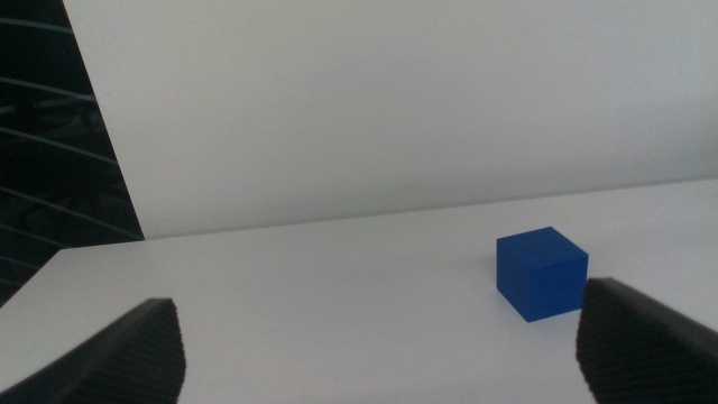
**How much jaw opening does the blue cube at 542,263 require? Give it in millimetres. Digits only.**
76

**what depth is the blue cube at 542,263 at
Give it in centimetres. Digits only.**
38.9

